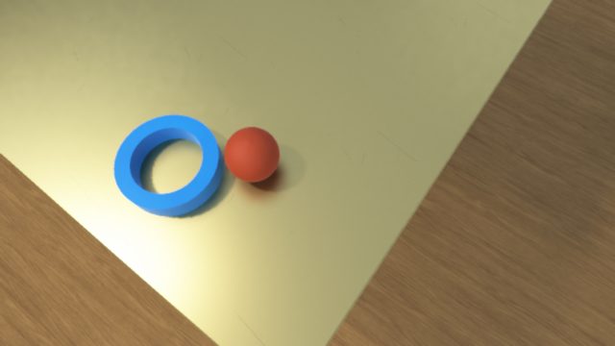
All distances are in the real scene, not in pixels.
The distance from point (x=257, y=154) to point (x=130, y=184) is 5.4 inches.
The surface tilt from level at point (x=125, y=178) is 1 degree.
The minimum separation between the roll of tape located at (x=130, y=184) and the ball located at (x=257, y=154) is 0.3 inches.
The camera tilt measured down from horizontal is 67 degrees.
